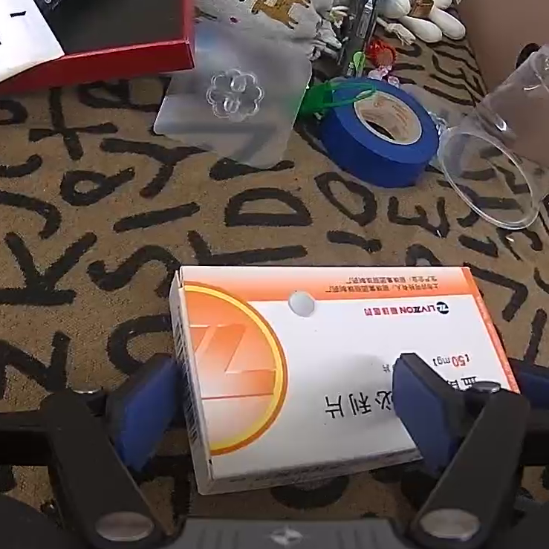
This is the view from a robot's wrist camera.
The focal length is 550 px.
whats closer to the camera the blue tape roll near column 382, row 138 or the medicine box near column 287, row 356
the medicine box
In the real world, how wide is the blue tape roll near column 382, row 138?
5.2 centimeters
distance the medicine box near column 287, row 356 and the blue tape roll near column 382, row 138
13.0 centimeters
